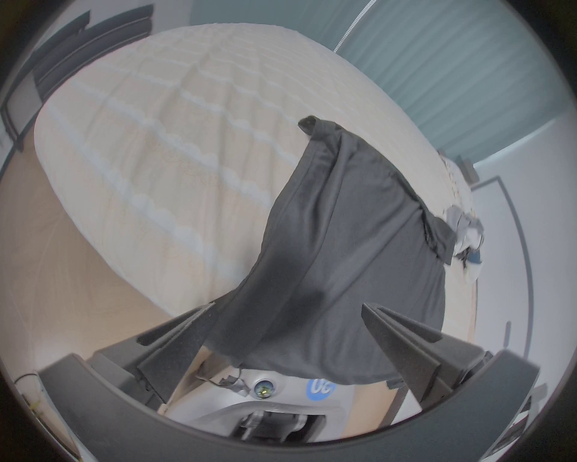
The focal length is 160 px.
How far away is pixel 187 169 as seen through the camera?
137 millimetres

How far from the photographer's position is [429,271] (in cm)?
27.9

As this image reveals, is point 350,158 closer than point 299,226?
No

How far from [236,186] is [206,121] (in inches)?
4.04

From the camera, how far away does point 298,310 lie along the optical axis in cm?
14.3

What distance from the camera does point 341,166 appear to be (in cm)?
20.9

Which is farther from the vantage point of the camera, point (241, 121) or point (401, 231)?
point (401, 231)

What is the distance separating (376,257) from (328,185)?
0.126m

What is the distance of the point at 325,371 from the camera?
144mm

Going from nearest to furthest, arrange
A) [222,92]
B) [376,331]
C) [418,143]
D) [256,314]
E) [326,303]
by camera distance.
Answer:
[376,331] → [256,314] → [326,303] → [222,92] → [418,143]

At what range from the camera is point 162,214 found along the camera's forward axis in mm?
119

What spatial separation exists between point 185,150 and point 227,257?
0.125 m

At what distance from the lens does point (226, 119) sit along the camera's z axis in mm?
169

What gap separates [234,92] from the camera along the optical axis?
0.605 ft

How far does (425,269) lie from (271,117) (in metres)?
0.425

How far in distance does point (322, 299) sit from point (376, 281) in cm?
10.1

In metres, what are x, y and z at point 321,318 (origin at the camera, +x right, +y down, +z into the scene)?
(0.037, 0.093, 0.151)

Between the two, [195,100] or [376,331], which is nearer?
[376,331]

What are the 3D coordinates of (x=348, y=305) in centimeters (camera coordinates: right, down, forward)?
(7.2, 8.8, 16.6)

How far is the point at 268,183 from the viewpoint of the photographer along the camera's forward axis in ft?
0.554

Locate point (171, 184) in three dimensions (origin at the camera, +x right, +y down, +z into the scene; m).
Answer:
(-0.113, -0.046, 0.127)

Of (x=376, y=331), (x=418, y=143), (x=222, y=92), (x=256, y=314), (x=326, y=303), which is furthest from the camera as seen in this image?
(x=418, y=143)
